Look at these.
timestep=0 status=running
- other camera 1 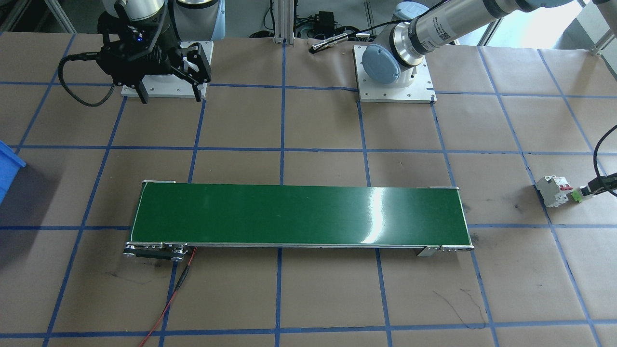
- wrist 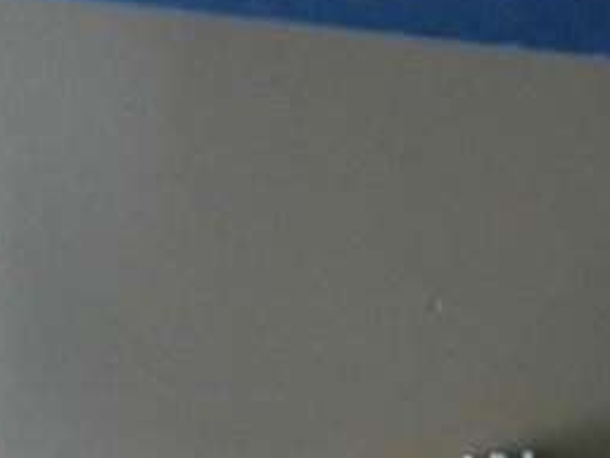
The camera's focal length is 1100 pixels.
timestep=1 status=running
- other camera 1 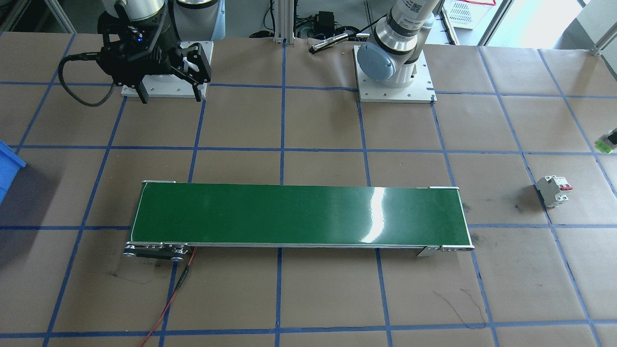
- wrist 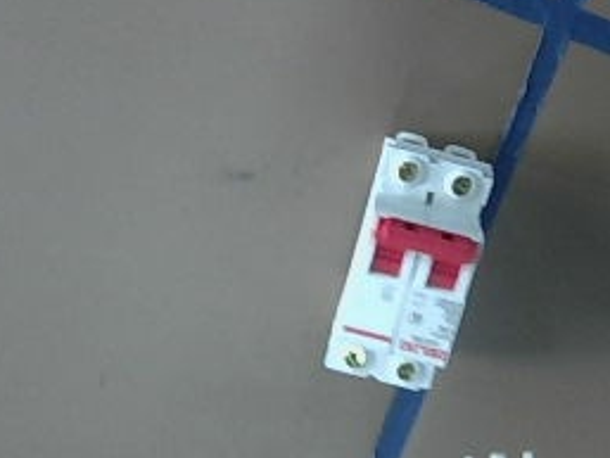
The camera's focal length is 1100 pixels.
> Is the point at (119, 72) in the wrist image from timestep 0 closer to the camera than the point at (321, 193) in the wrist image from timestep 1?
yes
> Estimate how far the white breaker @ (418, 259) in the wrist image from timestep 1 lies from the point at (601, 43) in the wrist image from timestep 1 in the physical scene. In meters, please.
0.116
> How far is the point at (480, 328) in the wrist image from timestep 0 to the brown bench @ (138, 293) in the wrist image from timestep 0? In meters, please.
0.054
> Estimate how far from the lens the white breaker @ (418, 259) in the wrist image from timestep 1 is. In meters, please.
0.353
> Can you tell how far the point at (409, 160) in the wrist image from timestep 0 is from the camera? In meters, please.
0.166
